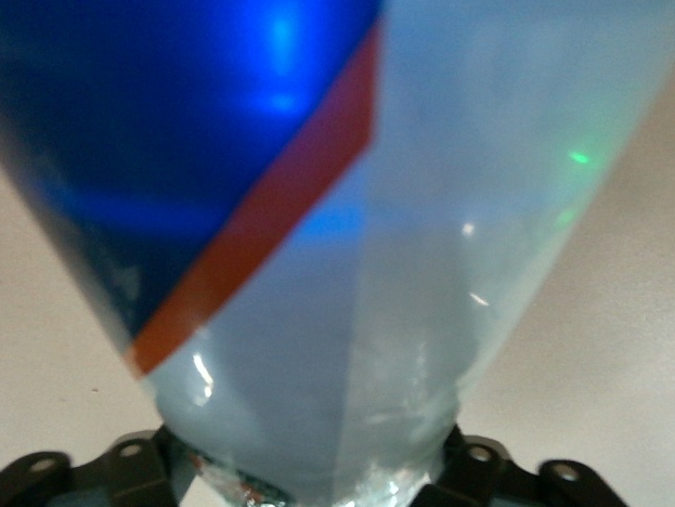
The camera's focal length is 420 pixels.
<question>I need to know which of point (66, 425) and point (432, 386) is farther from the camera.</question>
<answer>For point (66, 425) versus point (432, 386), the deeper object is point (66, 425).</answer>
<question>Which sits closer to the camera, point (145, 455) or point (601, 223), in this frame?</question>
<answer>Between point (145, 455) and point (601, 223), the one closer to the camera is point (145, 455).</answer>
<question>I want to know how far point (338, 306) is from the camera.</question>
<answer>Looking through the camera, point (338, 306) is about 14.2 centimeters away.</answer>
